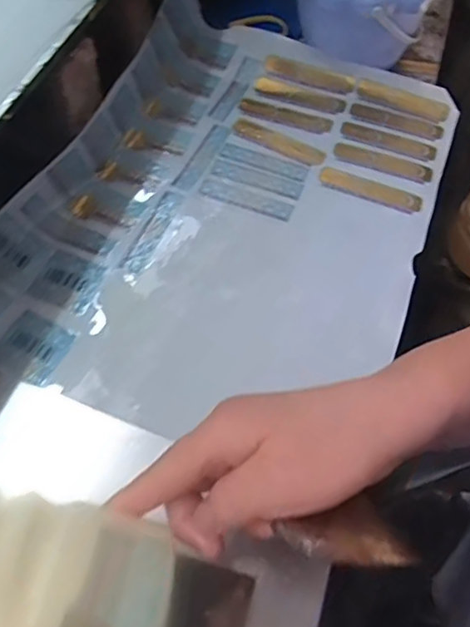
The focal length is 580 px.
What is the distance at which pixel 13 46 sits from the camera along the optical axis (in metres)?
0.395

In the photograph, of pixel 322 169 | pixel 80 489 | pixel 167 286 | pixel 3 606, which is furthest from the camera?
pixel 322 169

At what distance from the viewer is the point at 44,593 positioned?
0.257 metres

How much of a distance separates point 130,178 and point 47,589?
1.092 feet

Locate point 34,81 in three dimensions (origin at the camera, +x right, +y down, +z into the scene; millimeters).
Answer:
(-135, -157, 386)

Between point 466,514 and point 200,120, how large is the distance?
38.9 centimetres

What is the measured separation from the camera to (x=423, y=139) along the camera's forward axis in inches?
20.37

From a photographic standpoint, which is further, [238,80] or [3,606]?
[238,80]

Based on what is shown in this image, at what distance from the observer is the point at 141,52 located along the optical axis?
48.8 cm

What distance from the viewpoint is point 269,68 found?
0.542 m

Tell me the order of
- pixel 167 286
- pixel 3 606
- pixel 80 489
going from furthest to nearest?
pixel 167 286 → pixel 80 489 → pixel 3 606

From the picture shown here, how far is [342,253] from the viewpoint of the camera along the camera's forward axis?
18.40 inches

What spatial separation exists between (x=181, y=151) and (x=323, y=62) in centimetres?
17.4

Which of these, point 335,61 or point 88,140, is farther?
point 335,61

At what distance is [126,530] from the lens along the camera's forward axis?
285 millimetres

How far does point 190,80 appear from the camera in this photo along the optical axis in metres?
0.549

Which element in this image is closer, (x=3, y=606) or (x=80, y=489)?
(x=3, y=606)

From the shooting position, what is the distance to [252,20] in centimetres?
56.4

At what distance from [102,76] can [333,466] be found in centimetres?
34.9

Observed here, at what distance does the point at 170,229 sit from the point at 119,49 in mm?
155

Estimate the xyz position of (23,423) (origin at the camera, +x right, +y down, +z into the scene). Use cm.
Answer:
(-13.8, 7.0, 41.7)

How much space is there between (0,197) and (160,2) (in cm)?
23.4

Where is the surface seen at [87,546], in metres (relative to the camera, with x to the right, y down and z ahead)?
(-0.061, 0.097, 0.274)
